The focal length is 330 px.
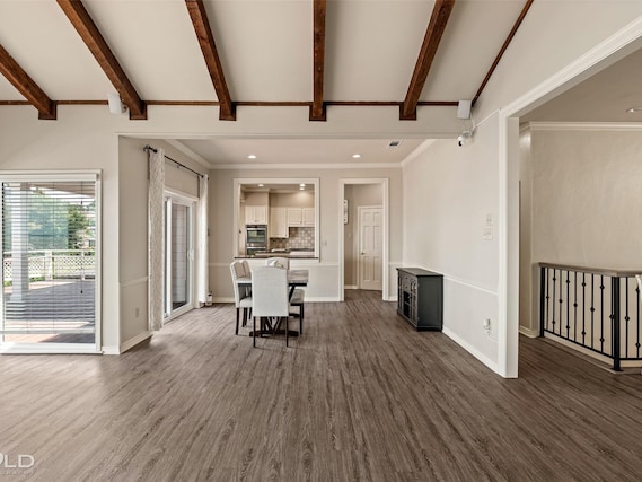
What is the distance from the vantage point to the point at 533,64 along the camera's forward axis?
2.83 metres

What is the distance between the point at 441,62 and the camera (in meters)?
3.36

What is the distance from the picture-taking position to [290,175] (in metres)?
6.94

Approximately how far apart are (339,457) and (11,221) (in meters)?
4.46

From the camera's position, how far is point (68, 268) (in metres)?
3.81

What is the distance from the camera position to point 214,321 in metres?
5.36

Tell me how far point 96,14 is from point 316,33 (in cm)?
195

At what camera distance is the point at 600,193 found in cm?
459

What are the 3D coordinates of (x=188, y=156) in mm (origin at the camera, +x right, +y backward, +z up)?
(-2392, -5878, 1530)

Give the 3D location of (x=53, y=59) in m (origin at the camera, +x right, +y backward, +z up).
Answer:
(-2.72, -3.28, 1.84)

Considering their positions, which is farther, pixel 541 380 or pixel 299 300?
pixel 299 300

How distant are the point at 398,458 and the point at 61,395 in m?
2.83

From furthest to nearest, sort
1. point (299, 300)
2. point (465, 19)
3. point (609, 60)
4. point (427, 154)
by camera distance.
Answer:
point (427, 154) → point (299, 300) → point (465, 19) → point (609, 60)

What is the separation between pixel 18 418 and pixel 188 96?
11.0ft

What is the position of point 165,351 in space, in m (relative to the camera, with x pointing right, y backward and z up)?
(-1.88, -3.91, -1.34)

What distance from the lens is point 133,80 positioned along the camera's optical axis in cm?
352

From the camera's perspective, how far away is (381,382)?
10.1 feet

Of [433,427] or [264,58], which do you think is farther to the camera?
[264,58]

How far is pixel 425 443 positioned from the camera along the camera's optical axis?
215 centimetres

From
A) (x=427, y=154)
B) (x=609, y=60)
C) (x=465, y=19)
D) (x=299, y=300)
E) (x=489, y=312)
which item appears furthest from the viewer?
(x=427, y=154)

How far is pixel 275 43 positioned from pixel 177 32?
91 cm

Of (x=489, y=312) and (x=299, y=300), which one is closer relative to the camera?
(x=489, y=312)

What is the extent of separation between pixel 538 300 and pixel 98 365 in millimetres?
5597
